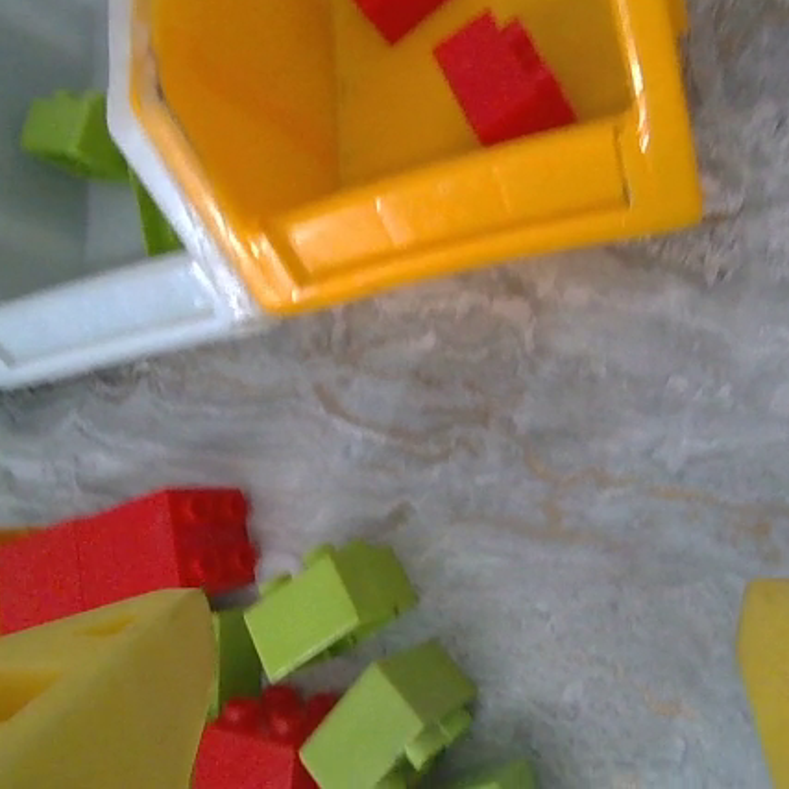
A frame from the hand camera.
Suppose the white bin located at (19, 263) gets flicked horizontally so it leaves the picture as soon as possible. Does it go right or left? left
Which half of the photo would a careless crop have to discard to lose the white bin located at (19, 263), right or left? left
